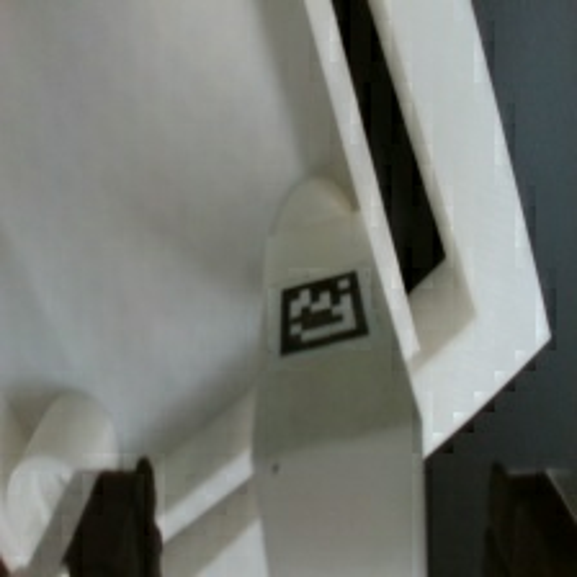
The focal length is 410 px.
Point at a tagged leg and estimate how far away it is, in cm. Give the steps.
Pixel: (333, 387)
Endpoints: (259, 383), (403, 375)
Size in pixels = sqrt((403 - 259)^2 + (383 - 375)^2) = 144 px
Real size: about 3.0 cm
Depth = focal length * real size / size in pixels = 410 * 3.0 / 144 = 8.5 cm
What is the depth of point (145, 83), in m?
0.143
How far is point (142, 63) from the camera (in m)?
0.141
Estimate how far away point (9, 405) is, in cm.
17.2
